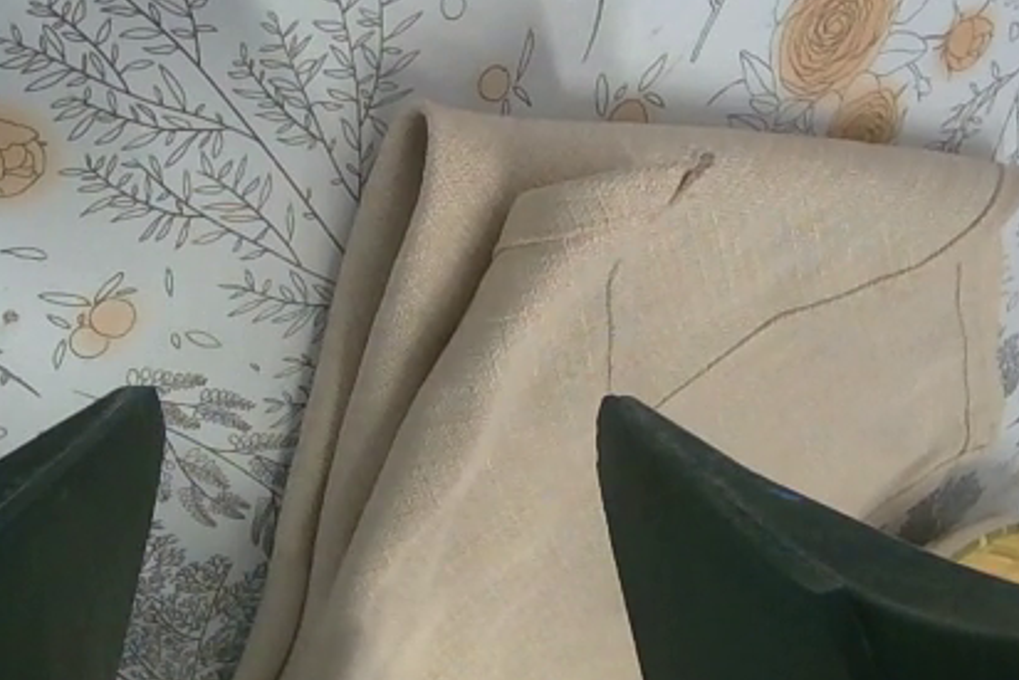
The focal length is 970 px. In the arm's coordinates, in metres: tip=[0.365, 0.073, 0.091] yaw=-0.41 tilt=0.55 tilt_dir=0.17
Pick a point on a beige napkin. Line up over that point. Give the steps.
Beige napkin: at (795, 293)
Going straight down, the gripper lands at: (219, 211)
Offset right in the picture ≈ 0.164 m
Offset up in the picture ≈ -0.059 m
Picture right, in the arm's axes = (cos(yaw), sin(yaw)) = (cos(-0.41), sin(-0.41)) = (0.917, -0.399)
Picture up, in the arm's axes = (-sin(yaw), cos(yaw)) = (0.399, 0.917)
Move = offset right × picture right + offset up × picture up = 0.164 × (0.917, -0.399) + (-0.059) × (0.399, 0.917) = (0.127, -0.120) m
Goal = tip + move = (0.365, 0.073) + (0.127, -0.120) = (0.492, -0.047) m
Length of the move = √(0.127² + (-0.120)²) = 0.175 m
Lined up before moving (within 0.02 m)? 0.175 ≥ 0.02, so no
